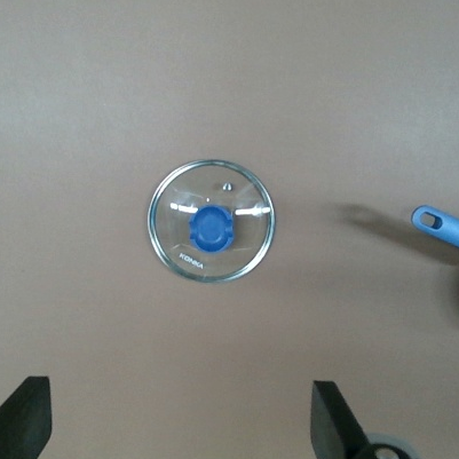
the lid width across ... 17.3 centimeters.
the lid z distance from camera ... 56.3 centimeters.
